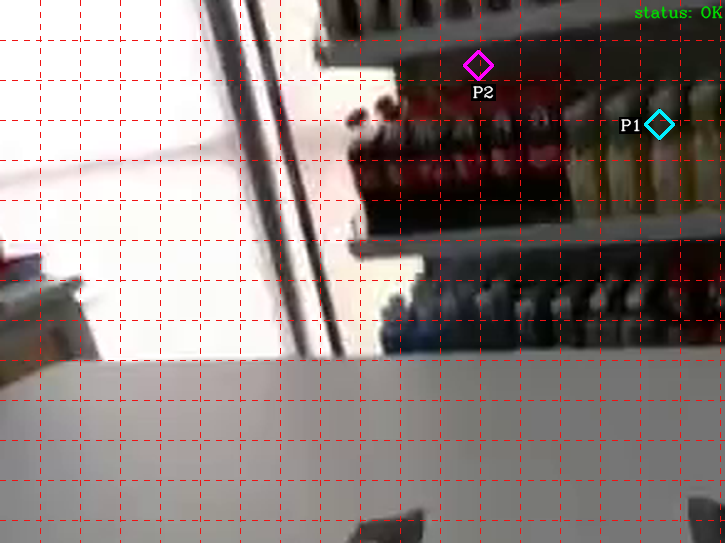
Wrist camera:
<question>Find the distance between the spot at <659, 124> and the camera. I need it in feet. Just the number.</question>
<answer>4.3</answer>
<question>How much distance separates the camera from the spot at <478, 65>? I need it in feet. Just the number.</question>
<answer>5.8</answer>
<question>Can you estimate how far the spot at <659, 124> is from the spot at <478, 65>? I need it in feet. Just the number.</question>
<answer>1.8</answer>
